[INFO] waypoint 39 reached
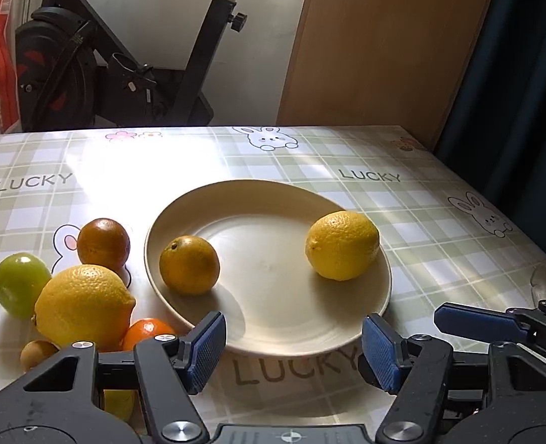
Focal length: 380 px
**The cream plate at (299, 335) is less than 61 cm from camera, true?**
Yes.

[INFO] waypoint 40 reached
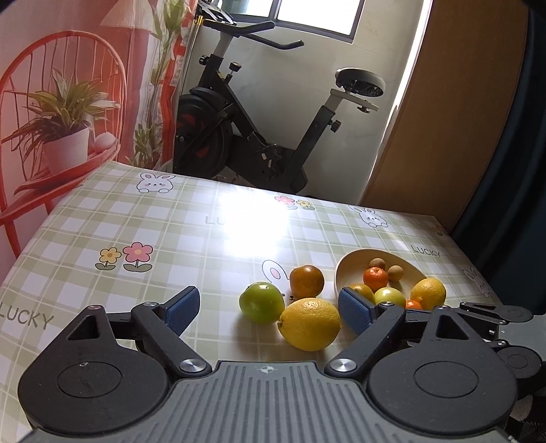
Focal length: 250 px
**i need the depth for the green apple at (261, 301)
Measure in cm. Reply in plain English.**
It's 24.9 cm away.

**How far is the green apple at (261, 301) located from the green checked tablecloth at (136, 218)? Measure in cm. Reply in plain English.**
I'd say 23.9 cm.

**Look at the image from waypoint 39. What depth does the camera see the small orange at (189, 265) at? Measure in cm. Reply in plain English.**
About 24.7 cm.

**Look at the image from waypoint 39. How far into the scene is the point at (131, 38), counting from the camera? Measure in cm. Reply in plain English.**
It's about 121.3 cm away.

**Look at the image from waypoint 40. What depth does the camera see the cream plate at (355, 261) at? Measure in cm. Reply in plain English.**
Its depth is about 36.5 cm.

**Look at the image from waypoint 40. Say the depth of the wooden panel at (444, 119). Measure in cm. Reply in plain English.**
Roughly 51.3 cm.

